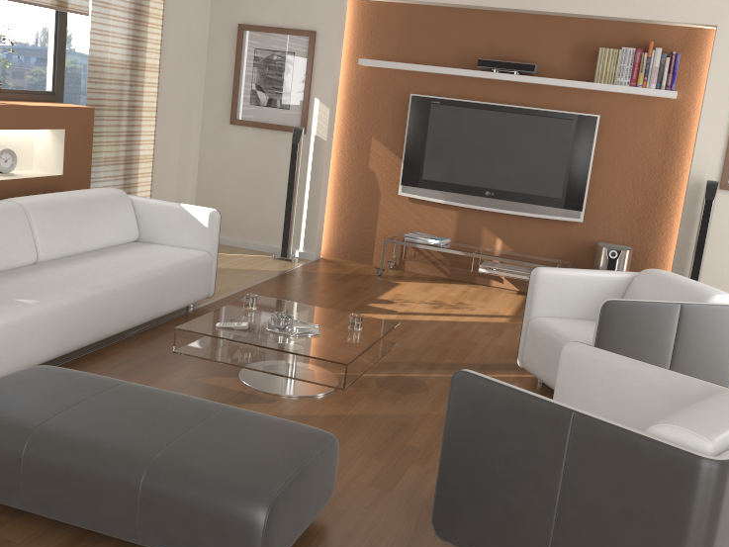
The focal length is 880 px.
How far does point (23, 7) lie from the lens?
5873mm

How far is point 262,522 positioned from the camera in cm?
259

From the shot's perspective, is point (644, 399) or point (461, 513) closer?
point (461, 513)

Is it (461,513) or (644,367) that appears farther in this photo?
(644,367)

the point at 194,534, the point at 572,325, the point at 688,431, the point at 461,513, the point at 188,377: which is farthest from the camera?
the point at 572,325

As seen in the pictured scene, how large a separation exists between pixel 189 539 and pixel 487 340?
3484mm

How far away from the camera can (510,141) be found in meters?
7.33

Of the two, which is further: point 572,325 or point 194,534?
point 572,325

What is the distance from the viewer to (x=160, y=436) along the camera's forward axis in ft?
9.45

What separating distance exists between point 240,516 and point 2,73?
4.31m

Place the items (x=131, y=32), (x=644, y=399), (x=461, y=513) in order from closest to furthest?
(x=461, y=513) < (x=644, y=399) < (x=131, y=32)

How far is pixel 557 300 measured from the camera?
508 cm

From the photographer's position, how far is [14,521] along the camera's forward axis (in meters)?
2.92

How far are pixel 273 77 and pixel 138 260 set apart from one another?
2.99 metres

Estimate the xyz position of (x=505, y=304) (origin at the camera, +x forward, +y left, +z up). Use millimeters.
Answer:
(7015, -1128, -244)

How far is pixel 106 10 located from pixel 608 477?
5179 mm

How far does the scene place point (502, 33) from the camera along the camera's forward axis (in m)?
7.29

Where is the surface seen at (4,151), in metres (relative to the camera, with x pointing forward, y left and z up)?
(5.63, 2.32, 0.79)

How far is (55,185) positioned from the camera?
19.6ft

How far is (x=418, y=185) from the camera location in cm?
763

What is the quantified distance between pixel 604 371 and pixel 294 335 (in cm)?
161

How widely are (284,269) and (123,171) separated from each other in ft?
4.99

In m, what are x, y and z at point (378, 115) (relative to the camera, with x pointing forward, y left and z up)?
(7.73, -0.12, 1.40)
